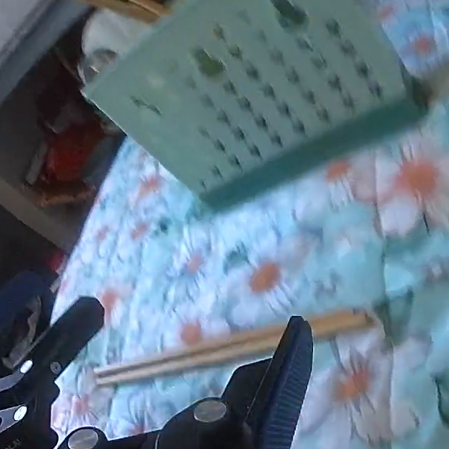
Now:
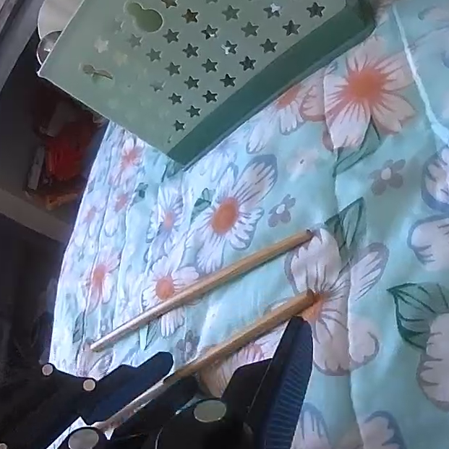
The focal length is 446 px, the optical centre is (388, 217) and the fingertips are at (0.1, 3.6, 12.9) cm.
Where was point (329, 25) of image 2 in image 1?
[385, 106]
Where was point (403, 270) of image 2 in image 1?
[446, 359]
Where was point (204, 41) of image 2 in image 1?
[261, 98]
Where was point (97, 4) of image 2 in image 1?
[161, 41]
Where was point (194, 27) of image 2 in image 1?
[254, 84]
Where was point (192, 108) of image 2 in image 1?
[235, 159]
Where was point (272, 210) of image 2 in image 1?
[317, 283]
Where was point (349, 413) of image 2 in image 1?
out of view
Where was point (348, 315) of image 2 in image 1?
[391, 394]
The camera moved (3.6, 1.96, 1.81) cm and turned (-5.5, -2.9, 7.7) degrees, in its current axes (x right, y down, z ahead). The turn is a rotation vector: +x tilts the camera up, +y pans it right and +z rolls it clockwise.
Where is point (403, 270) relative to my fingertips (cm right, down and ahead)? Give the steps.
In image 1: (446, 359)
Lens distortion: small
Without the rotation = (446, 359) rotated by (5.5, 2.9, -7.7) degrees = (483, 304)
Parallax in x = 483 - 403 = 80 px
Pixels from centre = 483 - 388 = 95 px
Depth = (focal length * move right - pixels from centre * move ahead) / parallax = (446 * 3.6 - 95 * 1.81) / 80 = (1605.6 - 171.95) / 80 = 1433.65 / 80 = 17.9 cm
Right of the camera = (x - centre x) * depth / focal length = (403 - 388) * 17.9 / 446 = 0.6 cm
Down from the camera = (y - centre y) * depth / focal length = (270 - 217) * 17.9 / 446 = 2.1 cm
From the fingertips = (right, down, depth) - fingertips = (0.6, 2.1, 17.9) - (0.1, 3.6, 12.9) = (0.5, -1.5, 5.0) cm
Between the fingers? no
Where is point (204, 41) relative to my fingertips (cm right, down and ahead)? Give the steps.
In image 1: (261, 98)
Lens distortion: too large to triangulate
Depth by eye: about 23.9 cm
Right of the camera: about -11.2 cm
Down from the camera: about -10.7 cm
From the fingertips = (right, down, depth) - fingertips = (-11.2, -10.7, 23.9) - (0.1, 3.6, 12.9) = (-11.3, -14.3, 11.0) cm
Between the fingers? no
